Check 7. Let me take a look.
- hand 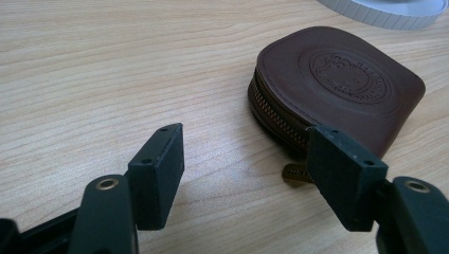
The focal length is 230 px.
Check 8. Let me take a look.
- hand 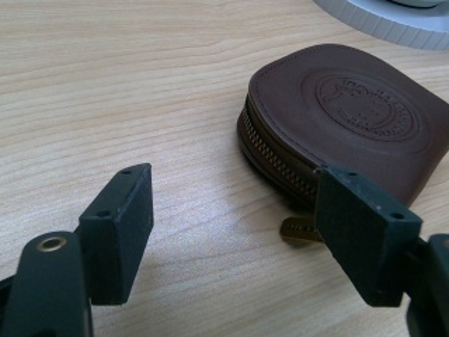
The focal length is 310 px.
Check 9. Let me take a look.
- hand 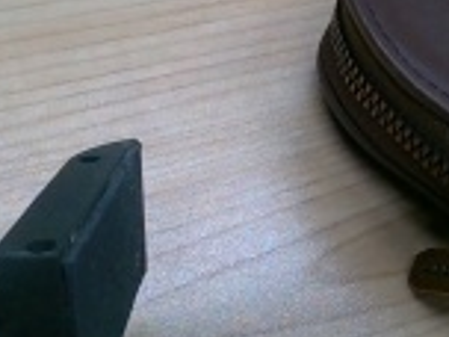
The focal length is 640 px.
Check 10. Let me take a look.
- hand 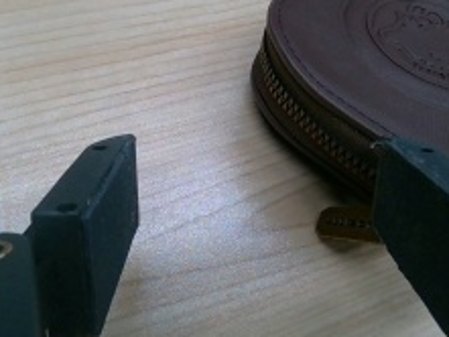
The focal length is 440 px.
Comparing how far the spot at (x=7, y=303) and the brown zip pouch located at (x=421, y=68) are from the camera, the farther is the brown zip pouch located at (x=421, y=68).
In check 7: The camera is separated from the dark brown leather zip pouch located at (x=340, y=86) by 12.7 cm.
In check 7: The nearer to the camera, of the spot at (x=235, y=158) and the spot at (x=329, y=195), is the spot at (x=329, y=195).
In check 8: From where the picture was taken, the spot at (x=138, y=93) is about 16.6 cm away.
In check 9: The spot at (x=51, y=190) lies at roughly 8.3 cm from the camera.
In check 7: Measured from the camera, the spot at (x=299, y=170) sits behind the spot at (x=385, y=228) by 5.8 cm.
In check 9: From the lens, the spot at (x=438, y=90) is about 11.6 cm away.
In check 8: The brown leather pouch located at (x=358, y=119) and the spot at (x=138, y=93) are 11.2 cm apart.
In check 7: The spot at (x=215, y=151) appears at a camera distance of 13.0 cm.
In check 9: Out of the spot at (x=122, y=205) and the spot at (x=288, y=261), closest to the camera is the spot at (x=122, y=205).
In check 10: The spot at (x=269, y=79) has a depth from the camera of 13.1 cm.
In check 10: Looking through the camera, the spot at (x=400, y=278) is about 12.7 cm away.
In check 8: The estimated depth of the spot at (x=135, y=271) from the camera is 8.1 cm.
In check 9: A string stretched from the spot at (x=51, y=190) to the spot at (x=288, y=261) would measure 6.1 cm.
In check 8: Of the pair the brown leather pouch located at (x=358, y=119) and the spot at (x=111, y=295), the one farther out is the brown leather pouch located at (x=358, y=119).
